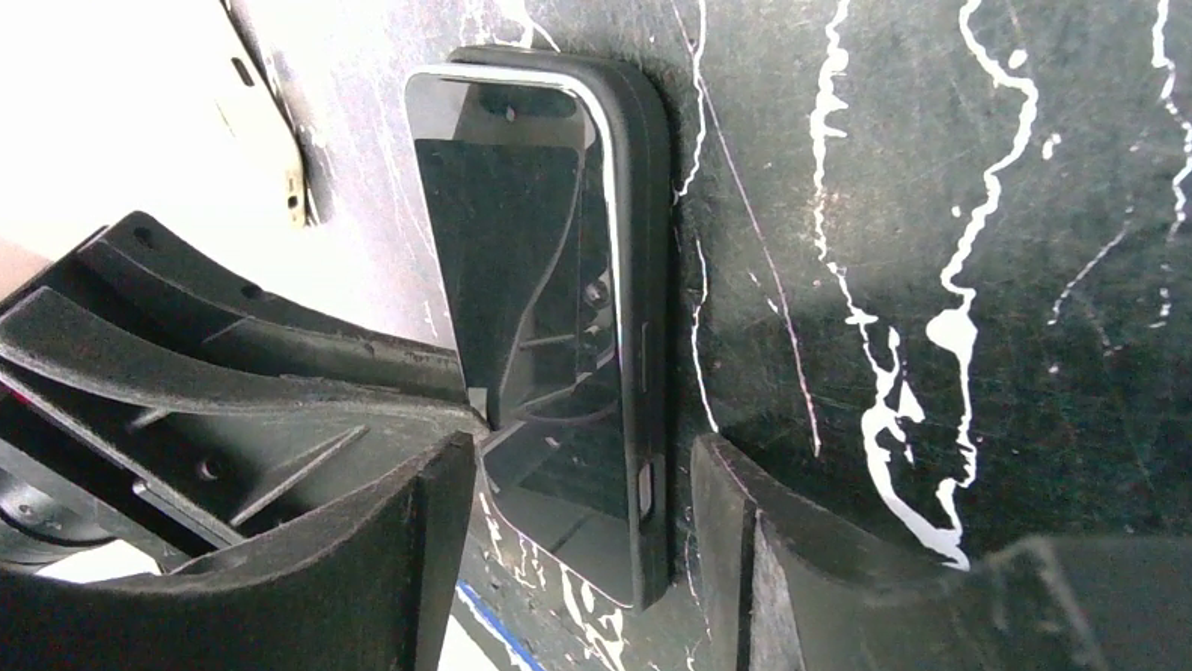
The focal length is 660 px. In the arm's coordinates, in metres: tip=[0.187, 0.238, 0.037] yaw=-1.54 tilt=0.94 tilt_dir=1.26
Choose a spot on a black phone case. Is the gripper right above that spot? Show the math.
Black phone case: at (656, 288)
Spot straight below the gripper: (616, 427)
Error right in the image ≈ 0.003 m
Error up in the image ≈ 0.036 m
Image right, in the arm's axes = (cos(yaw), sin(yaw)) = (cos(-1.54), sin(-1.54)) = (0.031, -1.000)
Image up, in the arm's axes = (-sin(yaw), cos(yaw)) = (1.000, 0.031)
Move = error right × image right + error up × image up = 0.003 × (0.031, -1.000) + 0.036 × (1.000, 0.031) = (0.036, -0.002) m
Target = tip + move = (0.187, 0.238) + (0.036, -0.002) = (0.223, 0.236) m
Length of the move = √(0.036² + (-0.002)²) = 0.036 m
Lined up (within 0.02 m)? 0.036 ≥ 0.02, so no
